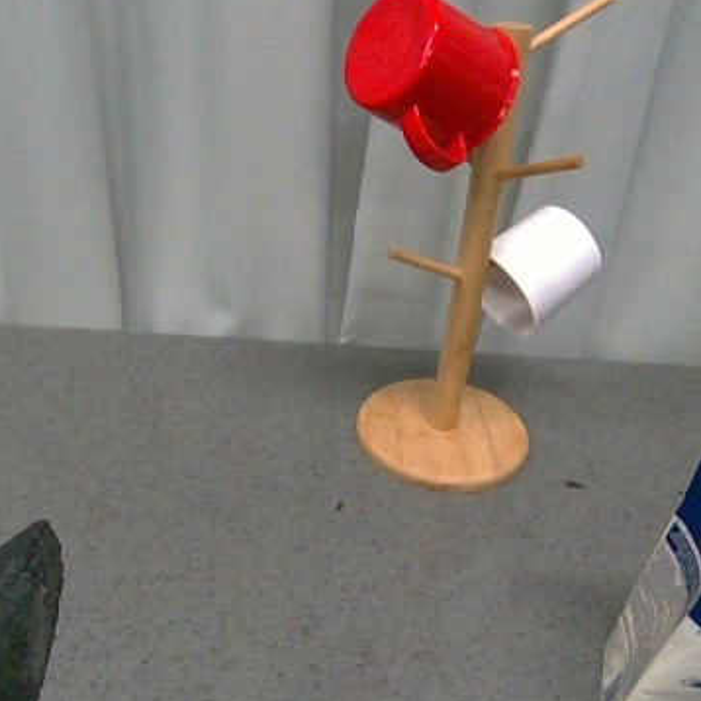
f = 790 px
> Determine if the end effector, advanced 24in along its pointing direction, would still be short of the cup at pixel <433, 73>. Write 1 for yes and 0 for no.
0
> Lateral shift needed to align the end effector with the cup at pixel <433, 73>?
Right 53mm.
